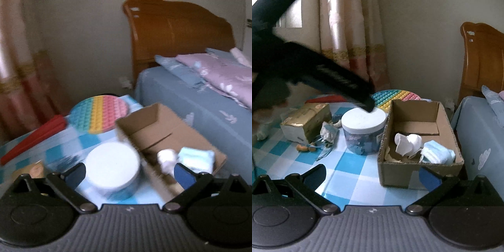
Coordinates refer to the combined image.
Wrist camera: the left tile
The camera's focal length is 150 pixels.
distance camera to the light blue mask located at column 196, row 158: 25 cm
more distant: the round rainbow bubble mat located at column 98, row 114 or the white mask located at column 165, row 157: The round rainbow bubble mat
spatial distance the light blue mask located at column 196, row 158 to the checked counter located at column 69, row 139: 33 cm
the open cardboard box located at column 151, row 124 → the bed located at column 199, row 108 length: 40 cm
